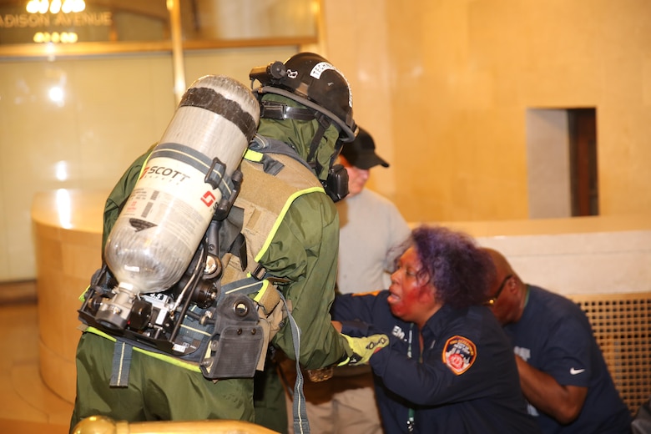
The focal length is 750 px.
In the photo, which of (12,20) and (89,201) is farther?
(12,20)

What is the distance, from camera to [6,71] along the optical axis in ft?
26.8

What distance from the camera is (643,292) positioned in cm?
397

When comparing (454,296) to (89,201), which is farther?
(89,201)

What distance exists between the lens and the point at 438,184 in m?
8.41

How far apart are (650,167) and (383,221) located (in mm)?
2304

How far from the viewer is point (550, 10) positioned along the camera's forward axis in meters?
6.26

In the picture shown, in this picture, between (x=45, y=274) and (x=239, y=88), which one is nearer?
(x=239, y=88)

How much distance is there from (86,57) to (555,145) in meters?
5.14

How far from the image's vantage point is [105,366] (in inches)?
90.0

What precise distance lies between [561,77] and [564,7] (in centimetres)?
56

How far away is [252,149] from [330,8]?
705cm

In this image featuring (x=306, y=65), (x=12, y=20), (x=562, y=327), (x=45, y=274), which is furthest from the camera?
(x=12, y=20)

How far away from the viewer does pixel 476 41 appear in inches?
292

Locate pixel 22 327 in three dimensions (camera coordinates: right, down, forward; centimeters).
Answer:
(-274, 100, 680)

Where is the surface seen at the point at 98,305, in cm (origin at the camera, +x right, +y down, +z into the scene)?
(-59, 23, 195)

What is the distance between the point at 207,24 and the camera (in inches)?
338

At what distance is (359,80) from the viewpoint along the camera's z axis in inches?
366

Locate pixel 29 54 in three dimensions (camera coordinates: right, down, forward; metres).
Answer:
(-3.19, -1.75, 8.12)

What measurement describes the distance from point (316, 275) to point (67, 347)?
2832 millimetres

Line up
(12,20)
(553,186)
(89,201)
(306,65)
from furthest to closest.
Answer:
(12,20) > (553,186) > (89,201) > (306,65)

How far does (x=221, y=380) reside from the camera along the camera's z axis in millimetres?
2213

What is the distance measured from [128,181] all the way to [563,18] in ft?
15.8
